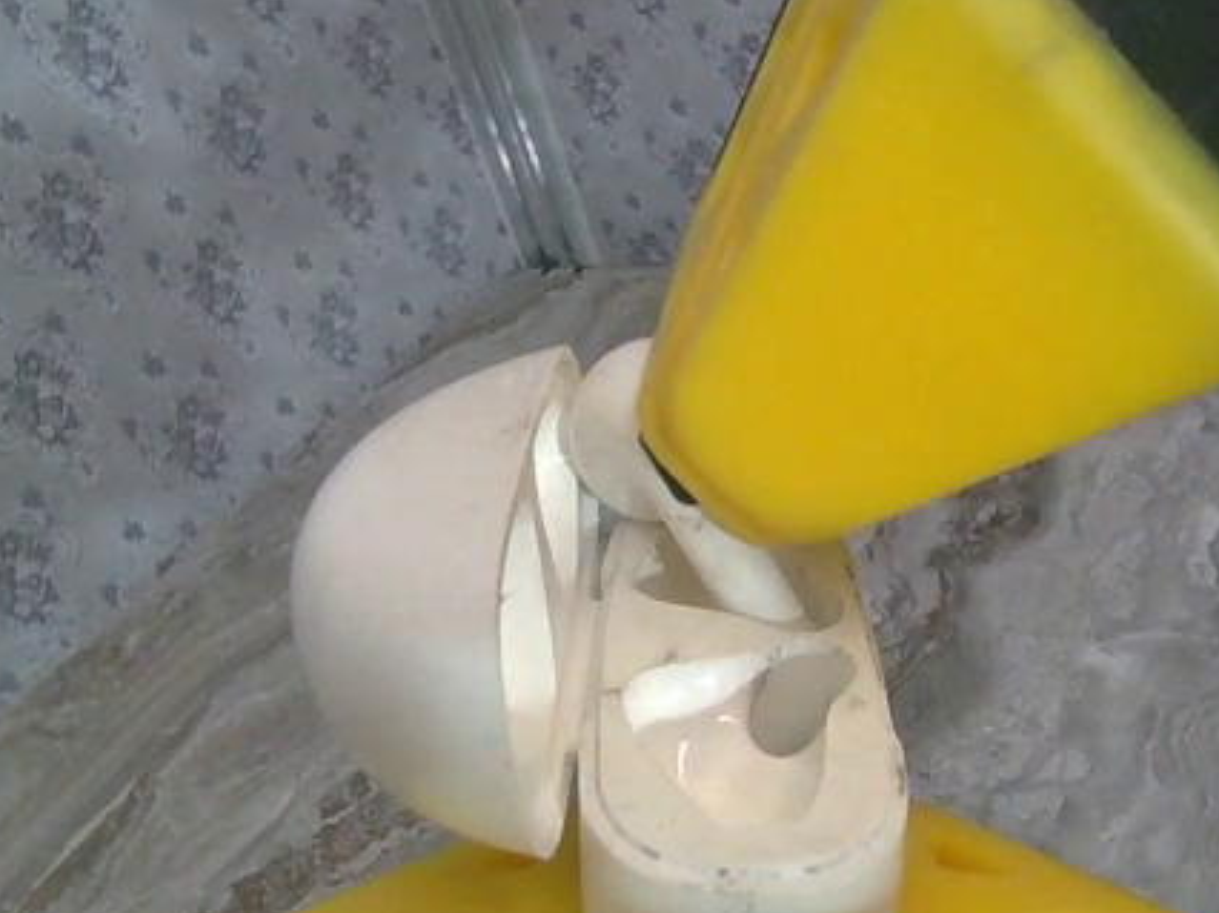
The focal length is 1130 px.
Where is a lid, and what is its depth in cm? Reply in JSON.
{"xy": [444, 553], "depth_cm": 7.0}
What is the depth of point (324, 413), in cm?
68.8
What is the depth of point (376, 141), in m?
0.711
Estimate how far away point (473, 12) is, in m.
0.749
